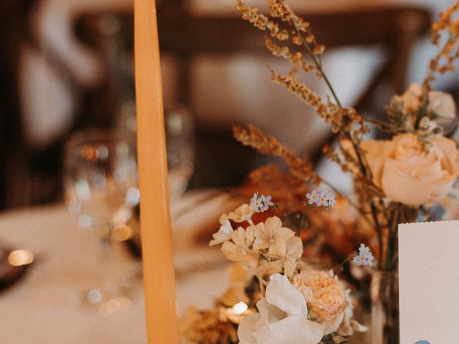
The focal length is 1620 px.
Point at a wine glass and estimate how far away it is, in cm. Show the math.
Position in the image: (102, 200)
Edge pixels: (95, 130), (111, 313)
Apparent size = √((111 - 95)² + (313 - 130)²) = 184 px
Real size ≈ 15.1 cm
Depth = focal length × real size / apparent size = 1620 × 15.1 / 184 = 132.9 cm
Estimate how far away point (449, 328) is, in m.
0.926
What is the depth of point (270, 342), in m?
0.880
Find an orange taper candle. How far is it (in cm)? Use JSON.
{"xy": [152, 151], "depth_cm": 93.7}
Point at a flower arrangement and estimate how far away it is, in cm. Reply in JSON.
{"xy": [357, 145], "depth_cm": 97.1}
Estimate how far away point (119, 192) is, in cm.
133.0
